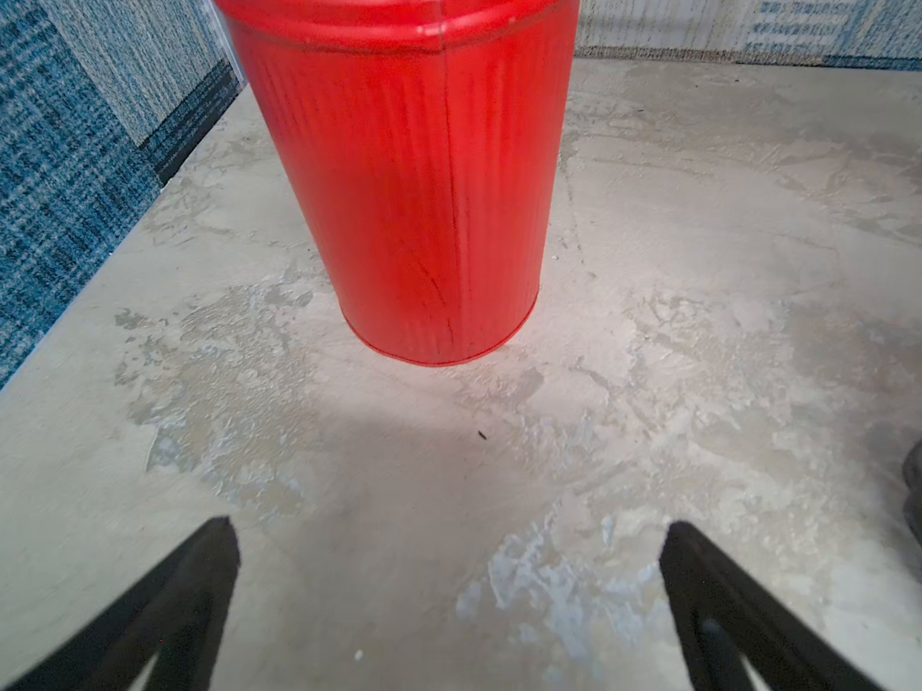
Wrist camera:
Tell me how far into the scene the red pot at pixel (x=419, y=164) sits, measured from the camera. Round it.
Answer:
11cm
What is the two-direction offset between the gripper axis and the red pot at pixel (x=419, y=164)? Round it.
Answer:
left: 1cm / up: 7cm
